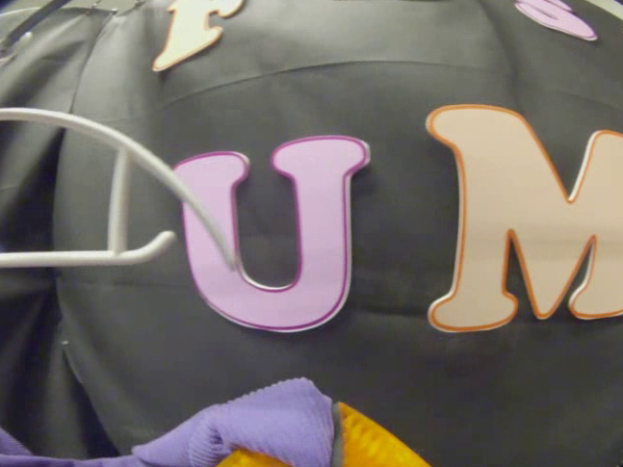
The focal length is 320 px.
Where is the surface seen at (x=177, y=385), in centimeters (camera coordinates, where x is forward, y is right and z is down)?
(45.6, -24.9, 30.3)

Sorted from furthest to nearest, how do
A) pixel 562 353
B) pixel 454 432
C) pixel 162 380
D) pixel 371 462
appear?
pixel 162 380 → pixel 454 432 → pixel 562 353 → pixel 371 462

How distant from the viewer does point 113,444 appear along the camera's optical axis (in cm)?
49.5

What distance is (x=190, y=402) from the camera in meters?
0.448

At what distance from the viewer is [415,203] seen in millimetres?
363

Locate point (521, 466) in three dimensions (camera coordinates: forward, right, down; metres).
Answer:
(0.296, 0.390, 0.458)

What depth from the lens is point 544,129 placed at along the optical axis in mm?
299

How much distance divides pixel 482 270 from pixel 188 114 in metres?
0.529

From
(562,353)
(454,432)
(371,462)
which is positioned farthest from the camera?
(454,432)

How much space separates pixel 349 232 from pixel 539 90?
1.229 feet

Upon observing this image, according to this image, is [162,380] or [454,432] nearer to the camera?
[454,432]

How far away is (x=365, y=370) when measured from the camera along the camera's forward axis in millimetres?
390

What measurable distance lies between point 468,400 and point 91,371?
747mm

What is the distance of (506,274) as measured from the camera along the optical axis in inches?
12.73

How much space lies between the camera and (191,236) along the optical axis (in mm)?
481

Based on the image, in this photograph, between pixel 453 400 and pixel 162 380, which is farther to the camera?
pixel 162 380

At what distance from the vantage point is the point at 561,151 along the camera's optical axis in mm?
292

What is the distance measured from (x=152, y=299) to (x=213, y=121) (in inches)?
14.08

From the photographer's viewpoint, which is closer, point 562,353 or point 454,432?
point 562,353

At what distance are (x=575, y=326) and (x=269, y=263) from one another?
0.467m

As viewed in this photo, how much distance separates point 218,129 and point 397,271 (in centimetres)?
36.2

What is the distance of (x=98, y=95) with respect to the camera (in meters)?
0.514

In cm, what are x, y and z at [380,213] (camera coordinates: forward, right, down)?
(37.8, 8.6, -3.0)
